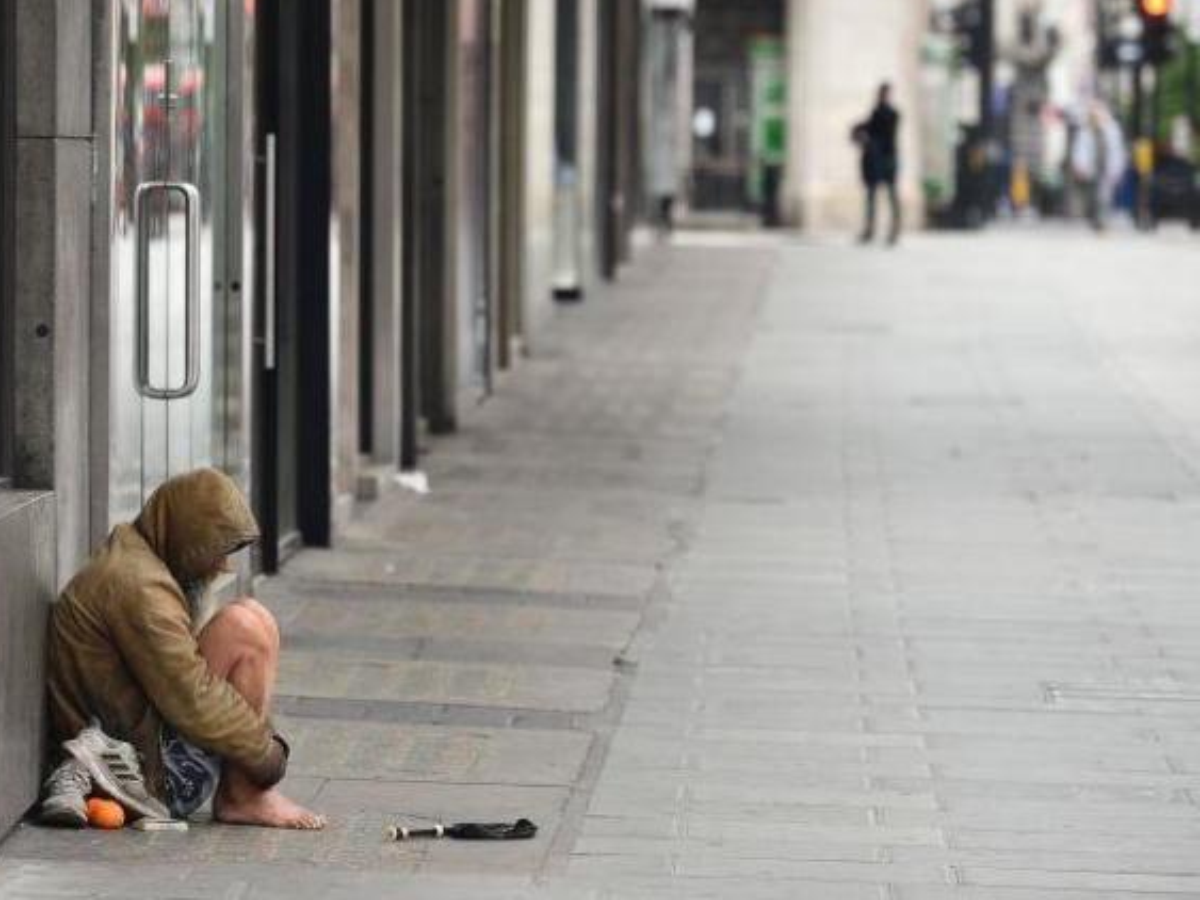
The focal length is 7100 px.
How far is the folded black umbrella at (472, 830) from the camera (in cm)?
1544.5
